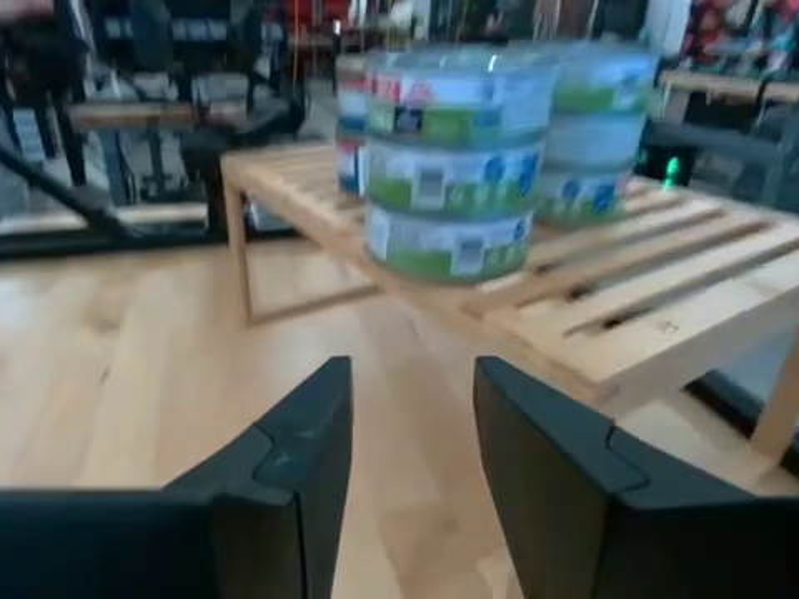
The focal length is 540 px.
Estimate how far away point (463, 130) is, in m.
0.247
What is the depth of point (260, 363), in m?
0.502
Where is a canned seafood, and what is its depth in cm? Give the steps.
Location: (453, 97)
Endpoints: (372, 96), (551, 96)
Size in the image = 551 − 372 = 179 px
Real size ≈ 8.5 cm
Depth = focal length × real size / size in the image = 540 × 8.5 / 179 = 25.6 cm
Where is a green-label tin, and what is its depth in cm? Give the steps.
Location: (435, 250)
Endpoints: (369, 241), (527, 250)
Size in the image = √((527 − 369)² + (250 − 241)²) = 158 px
Real size ≈ 8.5 cm
Depth = focal length × real size / size in the image = 540 × 8.5 / 158 = 29.1 cm
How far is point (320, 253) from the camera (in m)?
0.735
